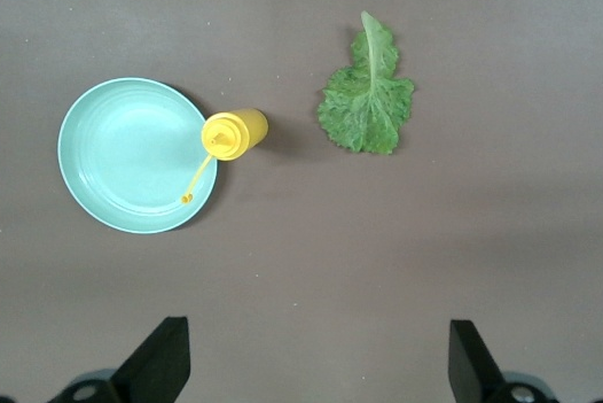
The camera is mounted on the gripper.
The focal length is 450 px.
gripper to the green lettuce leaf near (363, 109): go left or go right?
right
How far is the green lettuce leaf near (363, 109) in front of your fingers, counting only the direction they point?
41.1 centimetres
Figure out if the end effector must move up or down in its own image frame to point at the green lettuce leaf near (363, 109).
up
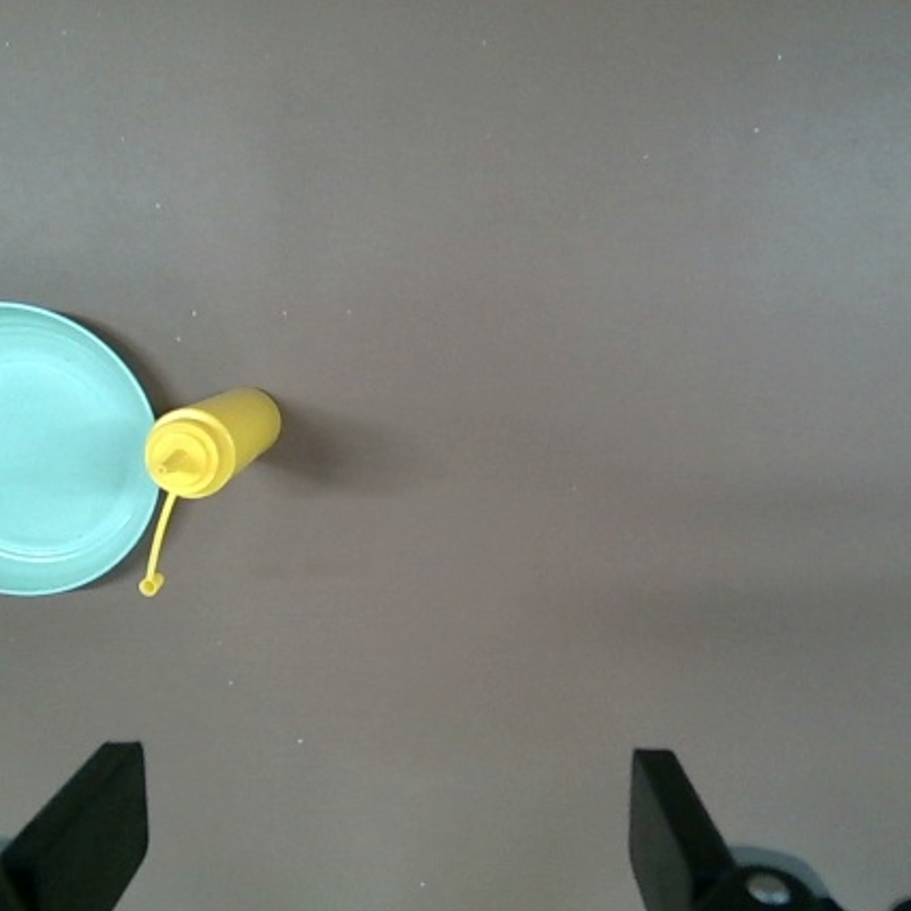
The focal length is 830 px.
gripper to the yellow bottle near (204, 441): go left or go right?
left
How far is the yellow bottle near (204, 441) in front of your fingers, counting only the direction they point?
26.5 centimetres
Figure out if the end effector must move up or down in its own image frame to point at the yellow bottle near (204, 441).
up
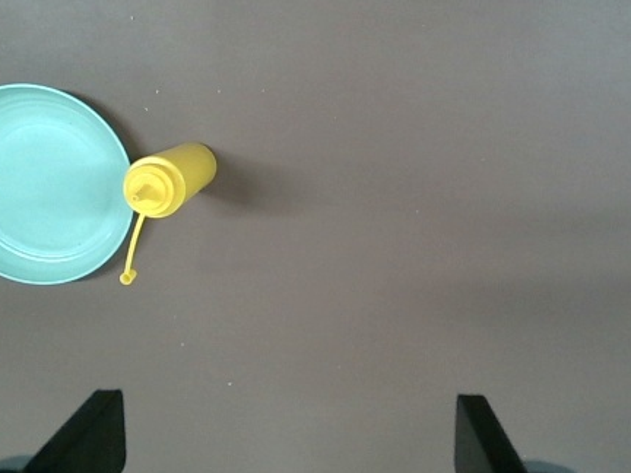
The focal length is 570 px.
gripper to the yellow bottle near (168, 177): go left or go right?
left
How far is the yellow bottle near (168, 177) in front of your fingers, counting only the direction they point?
26.5 centimetres
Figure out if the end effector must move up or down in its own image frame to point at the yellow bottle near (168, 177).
up
